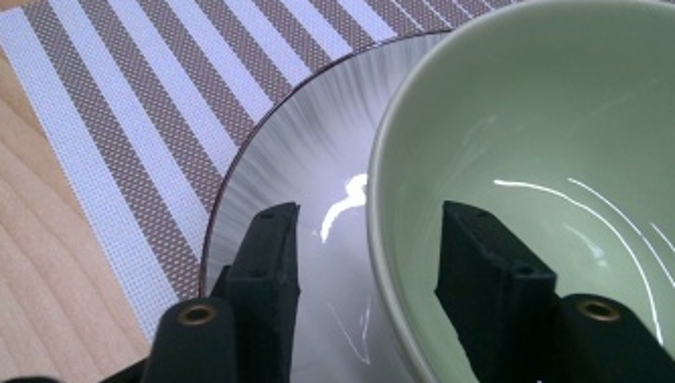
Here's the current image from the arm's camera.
Comparing the white plate located at (311, 185) and the brown-and-white striped placemat located at (138, 94), the smaller distance from the camera belongs to the white plate.
The camera's distance to the pale green bowl located at (592, 146) comes out to 15 centimeters.
Given the spot at (315, 128) and the spot at (268, 69), the farther one from the lens is the spot at (268, 69).
